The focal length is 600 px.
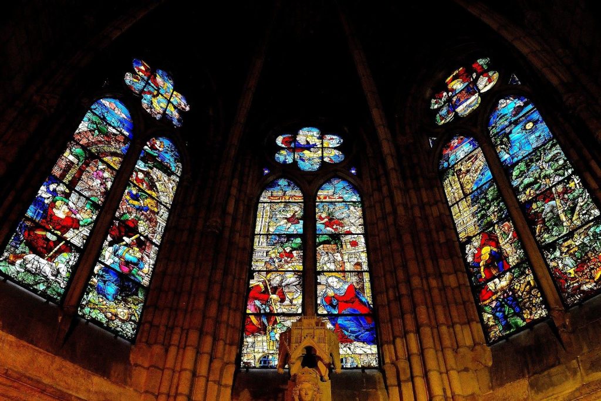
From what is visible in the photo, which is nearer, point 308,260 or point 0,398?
point 0,398

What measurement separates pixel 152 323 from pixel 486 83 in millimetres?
7436

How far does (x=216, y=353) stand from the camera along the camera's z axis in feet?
27.6

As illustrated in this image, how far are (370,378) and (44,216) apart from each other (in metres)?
5.07

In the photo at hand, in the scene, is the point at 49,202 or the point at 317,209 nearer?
the point at 49,202

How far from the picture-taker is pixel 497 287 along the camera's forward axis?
28.5 ft

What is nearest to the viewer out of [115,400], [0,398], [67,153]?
[0,398]

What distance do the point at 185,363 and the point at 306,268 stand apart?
275cm

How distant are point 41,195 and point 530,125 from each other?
7.67 metres

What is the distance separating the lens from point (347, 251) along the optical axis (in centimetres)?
1035

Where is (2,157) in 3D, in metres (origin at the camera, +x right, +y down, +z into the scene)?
(-3.74, -0.54, 7.57)

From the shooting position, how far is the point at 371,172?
38.0 ft

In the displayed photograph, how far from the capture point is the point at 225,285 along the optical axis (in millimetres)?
9328

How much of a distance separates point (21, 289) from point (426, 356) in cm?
525

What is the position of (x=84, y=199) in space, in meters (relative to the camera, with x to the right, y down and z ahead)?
(-3.24, -0.01, 9.03)

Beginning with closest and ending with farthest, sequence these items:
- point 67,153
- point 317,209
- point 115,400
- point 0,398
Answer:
point 0,398 < point 115,400 < point 67,153 < point 317,209

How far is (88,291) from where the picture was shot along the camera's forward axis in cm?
834

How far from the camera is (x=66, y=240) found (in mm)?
8383

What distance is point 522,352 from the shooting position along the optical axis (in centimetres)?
776

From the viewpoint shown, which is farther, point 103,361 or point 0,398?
point 103,361

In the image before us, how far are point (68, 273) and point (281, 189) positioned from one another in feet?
15.6

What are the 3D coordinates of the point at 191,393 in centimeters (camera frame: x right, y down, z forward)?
(-141, 249, 779)

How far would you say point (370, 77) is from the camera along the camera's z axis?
11672 mm
